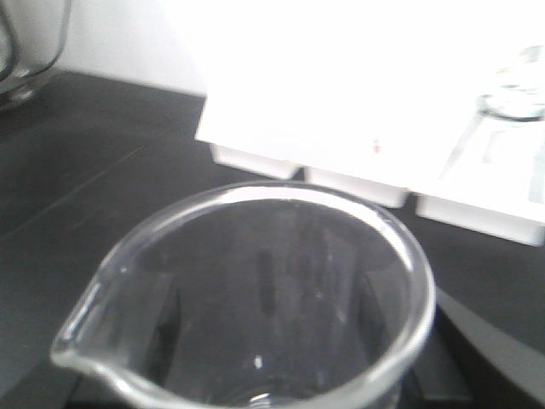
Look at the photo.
**What's the range from the camera to the surface at column 341, row 157? (in mm)**
638 millimetres

**Between the surface at column 496, row 262 and the surface at column 231, row 271, what's the distance? (in mm)**
443 millimetres

**Give me the range from the camera to the surface at column 231, row 271. (in mm)**
117 millimetres

**Estimate the distance between the camera and the surface at column 432, row 165. (in mm)**
508 millimetres

